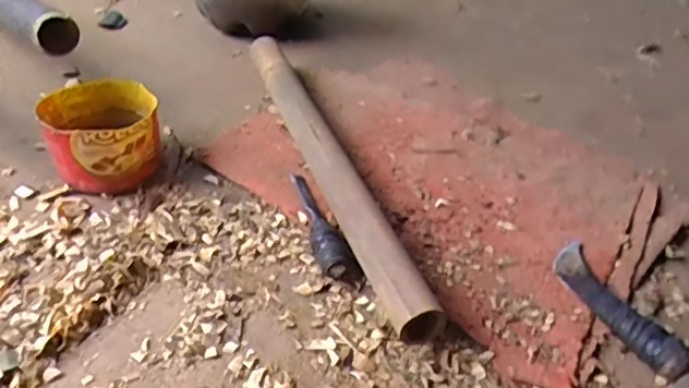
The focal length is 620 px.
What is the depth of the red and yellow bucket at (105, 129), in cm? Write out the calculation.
Edge pixels: (42, 134), (160, 134)
Real size across the line of sight: about 17.5 cm
Size in the image = 160 - 42 = 118 px
Distance from the camera = focal length * real size / size in the image = 620 * 17.5 / 118 = 91.9 cm
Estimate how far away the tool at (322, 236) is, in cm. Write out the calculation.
Edge pixels: (291, 174), (351, 285)
Real size across the line of sight: about 16.9 cm
Size in the image = sqrt((351 - 291)^2 + (285 - 174)^2) = 126 px
Distance from the camera = focal length * real size / size in the image = 620 * 16.9 / 126 = 83.2 cm
